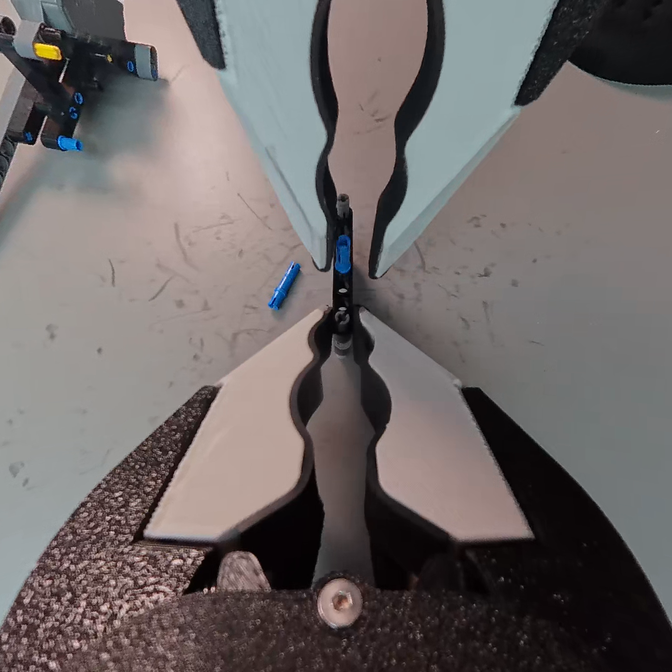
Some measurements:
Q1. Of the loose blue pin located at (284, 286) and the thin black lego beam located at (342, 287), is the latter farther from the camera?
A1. no

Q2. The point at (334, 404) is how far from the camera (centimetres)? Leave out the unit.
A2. 16.1

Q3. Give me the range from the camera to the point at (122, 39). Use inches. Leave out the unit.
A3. 8.5

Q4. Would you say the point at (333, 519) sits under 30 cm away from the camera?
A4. yes

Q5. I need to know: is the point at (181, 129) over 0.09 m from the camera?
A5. yes

